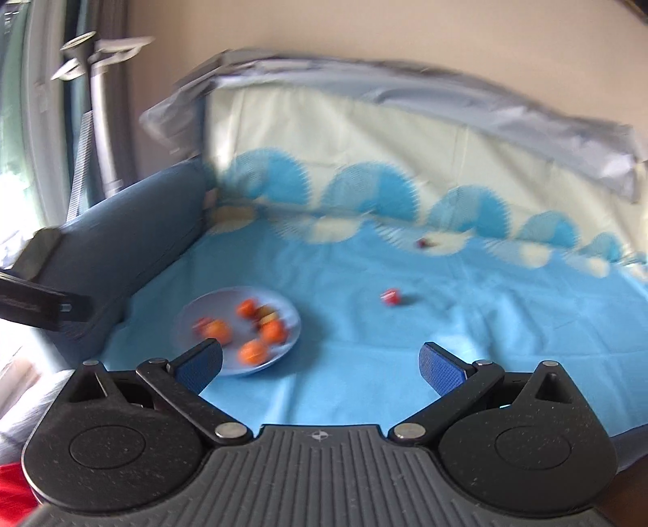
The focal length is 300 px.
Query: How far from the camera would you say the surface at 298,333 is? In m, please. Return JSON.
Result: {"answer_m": 0.457}
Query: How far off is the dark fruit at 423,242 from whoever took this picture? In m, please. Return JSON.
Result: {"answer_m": 0.752}
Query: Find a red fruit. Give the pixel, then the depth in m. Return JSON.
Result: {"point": [390, 296], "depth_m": 0.545}
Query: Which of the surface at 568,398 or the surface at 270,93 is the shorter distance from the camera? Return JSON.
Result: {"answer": "surface at 568,398"}
